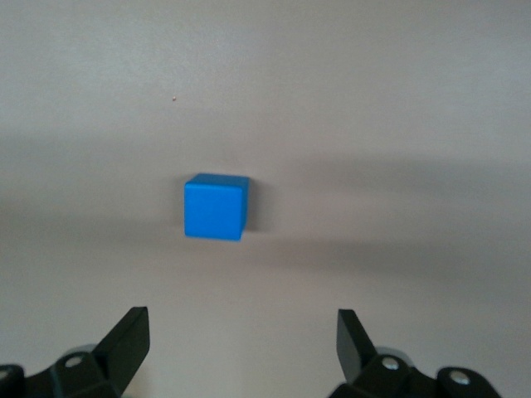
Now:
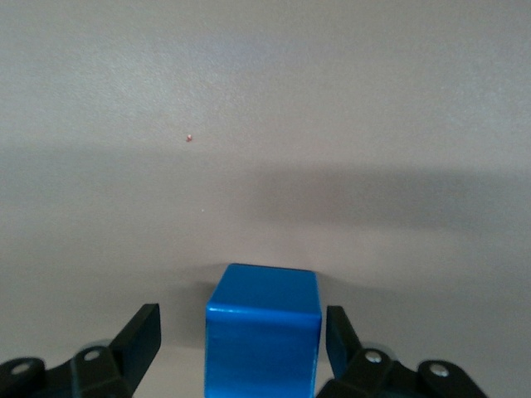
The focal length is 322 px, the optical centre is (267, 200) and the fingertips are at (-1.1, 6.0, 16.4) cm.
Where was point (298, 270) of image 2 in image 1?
[238, 176]
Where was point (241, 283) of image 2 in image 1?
[204, 179]
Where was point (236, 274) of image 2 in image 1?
[201, 176]
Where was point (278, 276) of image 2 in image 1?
[226, 177]
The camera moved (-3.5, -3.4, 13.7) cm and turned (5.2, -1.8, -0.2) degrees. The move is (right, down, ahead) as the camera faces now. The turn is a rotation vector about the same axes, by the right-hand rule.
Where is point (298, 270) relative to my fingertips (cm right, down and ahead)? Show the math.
In image 1: (238, 176)
Lens distortion: small
Without the rotation = (238, 176) rotated by (-5.2, 1.8, 0.2) degrees = (248, 205)
Disparity in y = 205 - 270 = -65 px
Pixels from centre = 205 - 200 = 5 px
Depth = (focal length * move down - pixels from centre * move ahead) / disparity = (322 * (-3.4) - 5 * 13.7) / (-65) = (-1094.8 - 68.5) / (-65) = -1163.3 / (-65) = 17.9 cm
Right of the camera = (x - centre x) * depth / focal length = (298 - 267) * 17.9 / 322 = 1.7 cm
Down from the camera = (y - centre y) * depth / focal length = (270 - 200) * 17.9 / 322 = 3.9 cm
Offset = (right, down, depth) - fingertips = (1.7, 3.9, 17.9) - (-1.1, 6.0, 16.4) = (2.8, -2.1, 1.5) cm
Between the fingers? no
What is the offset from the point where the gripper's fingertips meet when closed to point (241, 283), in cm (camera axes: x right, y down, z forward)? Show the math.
In image 1: (204, 179)
Lens distortion: small
Without the rotation = (204, 179) rotated by (-5.2, 1.8, 0.2) degrees = (215, 208)
Disparity in y = 208 - 283 = -75 px
Pixels from centre = 208 - 200 = 8 px
Depth = (focal length * move down - pixels from centre * move ahead) / disparity = (322 * (-3.4) - 8 * 13.7) / (-75) = (-1094.8 - 109.6) / (-75) = -1204.4 / (-75) = 16.1 cm
Right of the camera = (x - centre x) * depth / focal length = (241 - 267) * 16.1 / 322 = -1.3 cm
Down from the camera = (y - centre y) * depth / focal length = (283 - 200) * 16.1 / 322 = 4.2 cm
Offset = (right, down, depth) - fingertips = (-1.3, 4.2, 16.1) - (-1.1, 6.0, 16.4) = (-0.2, -1.8, -0.3) cm
Between the fingers? no
